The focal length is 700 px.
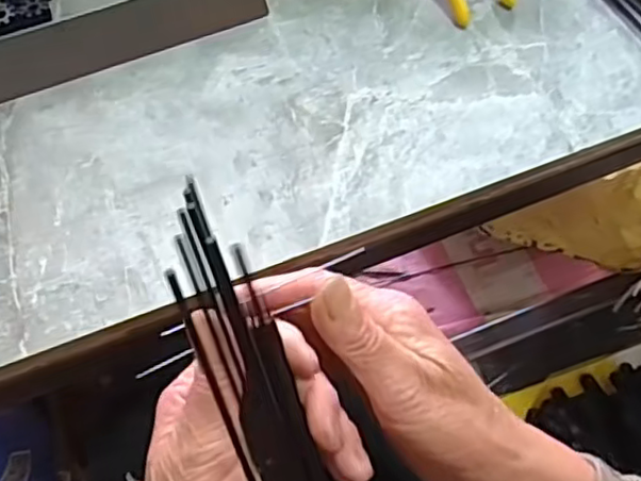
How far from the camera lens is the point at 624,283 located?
1113 mm

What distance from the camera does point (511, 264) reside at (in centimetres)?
126.9

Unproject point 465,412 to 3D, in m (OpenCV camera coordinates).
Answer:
(0.064, 0.075, 0.317)

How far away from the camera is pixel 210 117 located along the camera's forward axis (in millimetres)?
427

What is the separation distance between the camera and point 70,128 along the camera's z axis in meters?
0.421

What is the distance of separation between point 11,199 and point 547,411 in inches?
37.02

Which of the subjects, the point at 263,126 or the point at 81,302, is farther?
the point at 263,126

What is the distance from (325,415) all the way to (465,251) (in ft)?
3.307

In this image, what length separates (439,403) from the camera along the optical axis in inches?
12.37

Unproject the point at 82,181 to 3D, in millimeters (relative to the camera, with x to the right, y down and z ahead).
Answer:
(-139, -35, 405)

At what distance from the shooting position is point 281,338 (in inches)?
12.80

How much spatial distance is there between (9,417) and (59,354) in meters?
0.482

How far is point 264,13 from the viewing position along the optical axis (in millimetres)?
467

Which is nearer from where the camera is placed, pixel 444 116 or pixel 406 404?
pixel 406 404

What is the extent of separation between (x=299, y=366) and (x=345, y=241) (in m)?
0.102

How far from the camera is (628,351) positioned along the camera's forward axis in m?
1.203

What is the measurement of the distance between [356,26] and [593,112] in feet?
0.545

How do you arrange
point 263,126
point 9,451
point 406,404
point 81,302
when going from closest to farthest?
point 406,404
point 81,302
point 263,126
point 9,451

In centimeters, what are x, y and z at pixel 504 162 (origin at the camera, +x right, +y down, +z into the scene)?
(11.2, -4.8, 42.5)

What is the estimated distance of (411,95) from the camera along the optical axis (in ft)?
1.459

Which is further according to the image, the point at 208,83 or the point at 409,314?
the point at 208,83

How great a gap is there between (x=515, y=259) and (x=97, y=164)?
0.991m

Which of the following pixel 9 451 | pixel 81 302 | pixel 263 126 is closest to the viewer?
pixel 81 302
